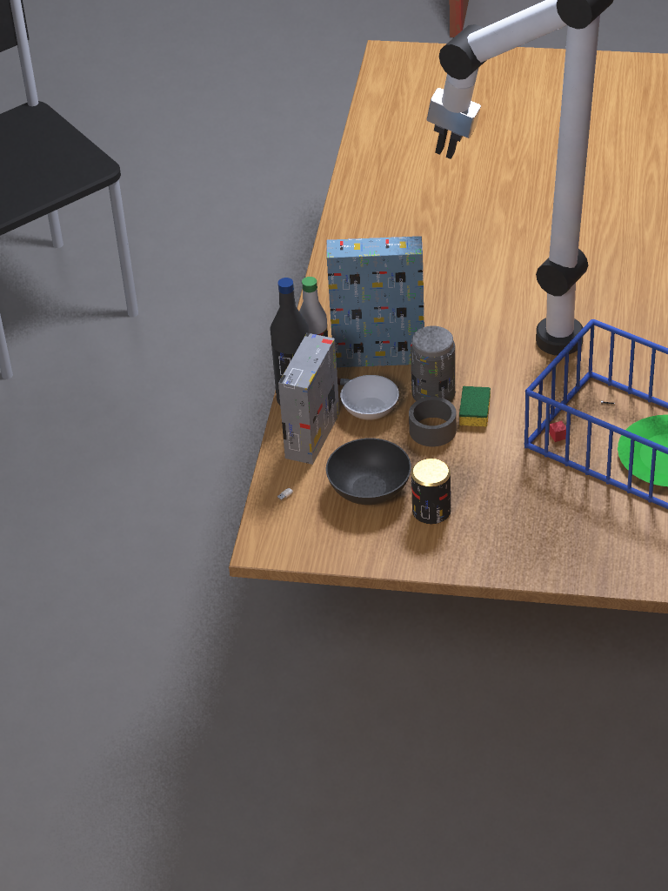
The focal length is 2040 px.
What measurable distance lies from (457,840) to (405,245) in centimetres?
119.2

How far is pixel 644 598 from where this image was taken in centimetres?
371.7

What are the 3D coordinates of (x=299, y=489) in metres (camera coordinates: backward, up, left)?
(-3.963, -0.085, 0.067)

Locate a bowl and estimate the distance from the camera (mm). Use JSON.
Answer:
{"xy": [368, 471], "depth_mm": 3983}

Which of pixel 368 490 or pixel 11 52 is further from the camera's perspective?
pixel 11 52

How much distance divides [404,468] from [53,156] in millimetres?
1594

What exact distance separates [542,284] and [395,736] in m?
0.996

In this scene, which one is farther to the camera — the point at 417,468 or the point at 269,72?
the point at 269,72

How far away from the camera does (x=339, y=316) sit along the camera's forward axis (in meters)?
4.121

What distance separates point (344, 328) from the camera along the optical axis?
414.4 cm

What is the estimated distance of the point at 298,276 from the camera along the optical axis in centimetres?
541.1

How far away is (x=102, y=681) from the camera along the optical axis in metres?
4.428

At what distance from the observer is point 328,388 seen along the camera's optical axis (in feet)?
13.134

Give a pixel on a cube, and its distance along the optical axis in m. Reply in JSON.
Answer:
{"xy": [557, 431], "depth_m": 4.010}

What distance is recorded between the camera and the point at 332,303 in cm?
409.8

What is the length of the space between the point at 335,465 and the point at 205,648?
72.4 centimetres

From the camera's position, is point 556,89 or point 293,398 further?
point 556,89

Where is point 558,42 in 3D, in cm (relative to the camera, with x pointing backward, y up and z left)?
(-616.7, 122.0, -68.0)

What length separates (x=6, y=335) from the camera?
17.358ft
